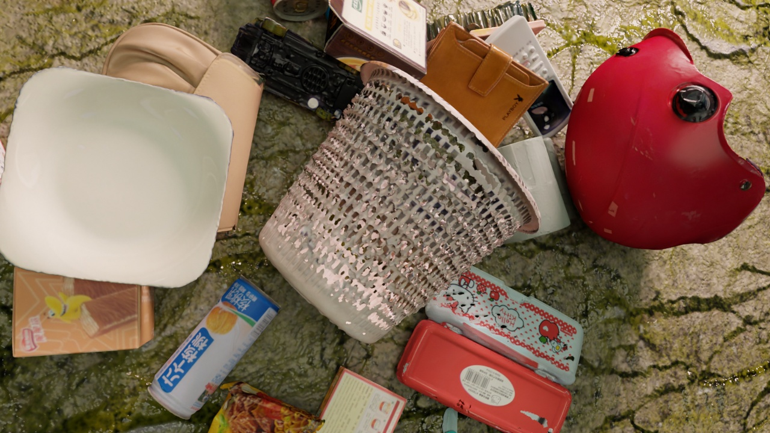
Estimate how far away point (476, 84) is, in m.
0.595
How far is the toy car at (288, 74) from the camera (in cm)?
59.0
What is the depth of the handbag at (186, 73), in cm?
52.3
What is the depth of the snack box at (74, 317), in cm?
49.1
